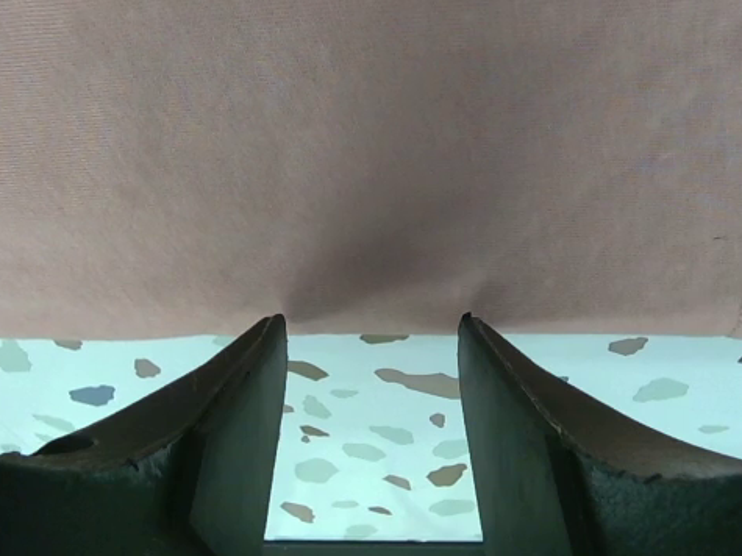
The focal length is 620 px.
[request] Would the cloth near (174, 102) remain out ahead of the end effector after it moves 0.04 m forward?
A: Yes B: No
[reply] B
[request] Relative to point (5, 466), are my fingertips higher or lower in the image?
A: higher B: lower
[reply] A
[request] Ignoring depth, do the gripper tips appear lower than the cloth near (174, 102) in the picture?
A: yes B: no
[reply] A
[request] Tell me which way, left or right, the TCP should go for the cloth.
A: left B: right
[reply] A
